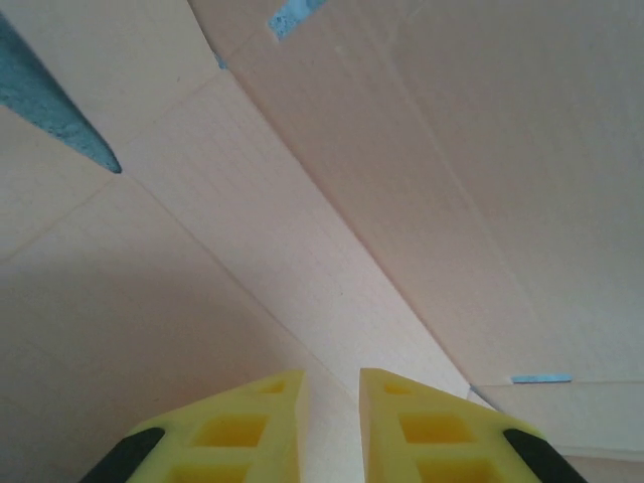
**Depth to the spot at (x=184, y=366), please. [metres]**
Roughly 0.089 m.

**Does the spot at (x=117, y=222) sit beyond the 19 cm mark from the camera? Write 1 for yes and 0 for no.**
0

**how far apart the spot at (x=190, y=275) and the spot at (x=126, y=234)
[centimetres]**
Roughly 1.7 cm.

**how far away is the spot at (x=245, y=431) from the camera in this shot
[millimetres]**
Roughly 70 mm.

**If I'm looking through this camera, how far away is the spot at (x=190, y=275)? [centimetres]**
Roughly 9.5 cm.

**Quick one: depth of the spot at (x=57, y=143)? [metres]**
Roughly 0.082 m.

